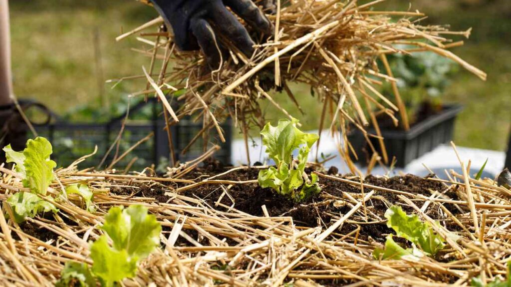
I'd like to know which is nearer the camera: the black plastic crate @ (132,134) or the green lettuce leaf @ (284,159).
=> green lettuce leaf
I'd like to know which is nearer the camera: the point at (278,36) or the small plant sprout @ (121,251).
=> small plant sprout @ (121,251)
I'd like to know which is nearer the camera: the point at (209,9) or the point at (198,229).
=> point at (198,229)
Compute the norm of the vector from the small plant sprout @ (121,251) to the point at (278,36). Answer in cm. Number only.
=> 42
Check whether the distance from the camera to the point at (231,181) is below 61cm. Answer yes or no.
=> no
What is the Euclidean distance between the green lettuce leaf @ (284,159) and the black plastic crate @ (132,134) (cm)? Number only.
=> 88
